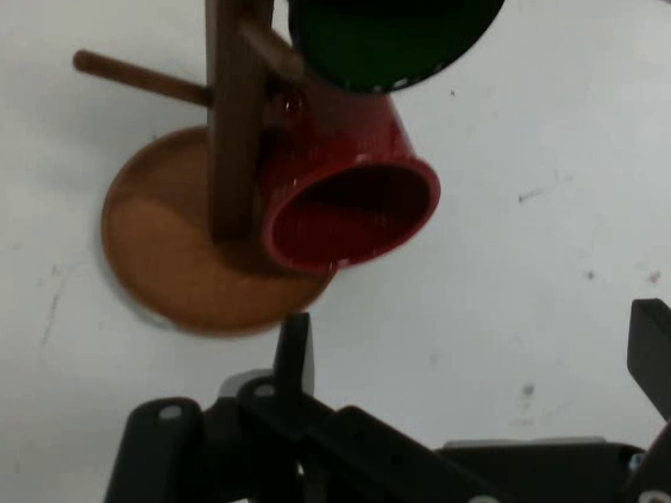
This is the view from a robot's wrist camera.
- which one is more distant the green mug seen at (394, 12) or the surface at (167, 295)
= surface at (167, 295)
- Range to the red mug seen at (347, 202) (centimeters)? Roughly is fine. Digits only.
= 43
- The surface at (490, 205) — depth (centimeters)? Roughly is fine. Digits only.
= 50
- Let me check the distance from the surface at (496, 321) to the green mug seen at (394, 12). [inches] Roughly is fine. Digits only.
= 9
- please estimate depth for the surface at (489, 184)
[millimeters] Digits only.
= 507
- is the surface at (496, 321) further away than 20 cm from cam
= Yes
